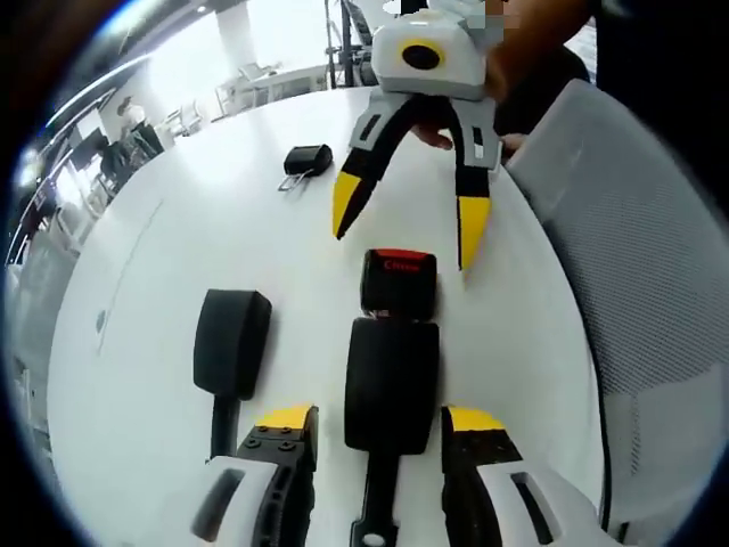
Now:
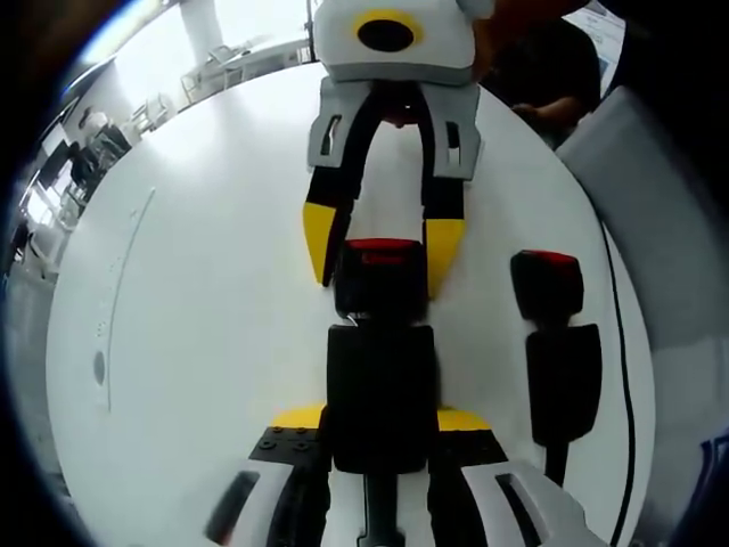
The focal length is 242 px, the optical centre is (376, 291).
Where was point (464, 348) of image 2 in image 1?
[307, 323]
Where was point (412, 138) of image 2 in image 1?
hidden
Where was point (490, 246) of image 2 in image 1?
[365, 248]
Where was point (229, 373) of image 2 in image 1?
[172, 318]
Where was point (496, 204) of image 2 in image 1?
[391, 214]
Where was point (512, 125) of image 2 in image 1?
hidden
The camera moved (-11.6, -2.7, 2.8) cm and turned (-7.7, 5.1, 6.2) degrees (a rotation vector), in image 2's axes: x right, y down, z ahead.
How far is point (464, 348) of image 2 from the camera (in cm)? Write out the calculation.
Match in image 1: (307, 323)
Lens distortion: small
Without the rotation = (307, 323) rotated by (7.7, -5.1, -6.2) degrees = (286, 299)
Disparity in x = 286 - 464 = -178 px
Pixels from centre = 286 - 376 = -90 px
Depth = (focal length · move right - pixels from centre · move ahead) / disparity = (242 · (-11.6) - (-90) · 2.8) / (-178) = (-2807.2 - (-252)) / (-178) = -2555.2 / (-178) = 14.4 cm
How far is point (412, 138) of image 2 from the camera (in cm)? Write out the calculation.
Match in image 1: hidden, so can't triangulate
Depth ≈ 21.3 cm
